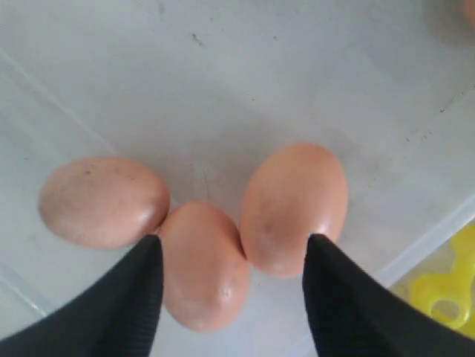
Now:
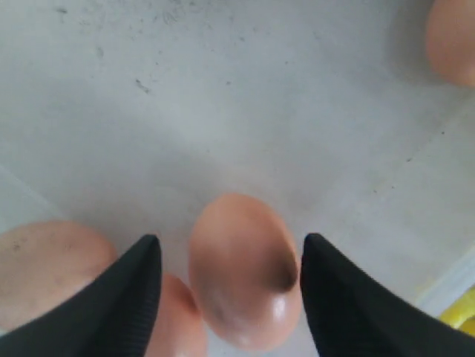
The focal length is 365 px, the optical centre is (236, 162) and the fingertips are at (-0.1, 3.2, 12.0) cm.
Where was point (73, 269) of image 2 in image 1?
[133, 198]
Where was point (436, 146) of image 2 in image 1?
[468, 98]
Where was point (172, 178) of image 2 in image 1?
[224, 127]
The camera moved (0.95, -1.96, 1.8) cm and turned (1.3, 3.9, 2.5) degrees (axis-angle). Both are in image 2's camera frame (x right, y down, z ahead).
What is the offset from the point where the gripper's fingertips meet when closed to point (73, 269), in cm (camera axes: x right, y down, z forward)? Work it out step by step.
In image 1: (133, 198)
Lens distortion: small
Corrected for the turn = (133, 198) rotated by (-1.3, -3.9, -2.5) degrees = (107, 212)
Shift in y = 212 − 269 = -57 px
Pixels from centre = 212 − 162 = 50 px
Depth = (focal length × move down − pixels from centre × move ahead) ÷ shift = (365 × (-1.96) − 50 × 1.8) ÷ (-57) = (-715.4 − 90) ÷ (-57) = -805.4 ÷ (-57) = 14.1 cm
Right of the camera = (x − centre x) × depth ÷ focal length = (73 − 236) × 14.1 ÷ 365 = -6.3 cm
Down from the camera = (y − centre y) × depth ÷ focal length = (269 − 162) × 14.1 ÷ 365 = 4.1 cm
Offset = (right, down, depth) − fingertips = (-6.3, 4.1, 14.1) − (-0.1, 3.2, 12.0) = (-6.2, 0.9, 2.1) cm
Between the fingers? no
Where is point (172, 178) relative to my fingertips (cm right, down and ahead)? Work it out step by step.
In image 1: (224, 127)
Lens distortion: small
Corrected for the turn = (224, 127) rotated by (-1.3, -3.9, -2.5) degrees = (198, 136)
Shift in y = 136 − 178 = -42 px
Pixels from centre = 136 − 162 = -26 px
Depth = (focal length × move down − pixels from centre × move ahead) ÷ shift = (365 × (-1.96) − (-26) × 1.8) ÷ (-42) = (-715.4 − (-46.8)) ÷ (-42) = -668.6 ÷ (-42) = 15.9 cm
Right of the camera = (x − centre x) × depth ÷ focal length = (172 − 236) × 15.9 ÷ 365 = -2.8 cm
Down from the camera = (y − centre y) × depth ÷ focal length = (178 − 162) × 15.9 ÷ 365 = 0.7 cm
Offset = (right, down, depth) − fingertips = (-2.8, 0.7, 15.9) − (-0.1, 3.2, 12.0) = (-2.7, -2.5, 3.9) cm
Between the fingers? no
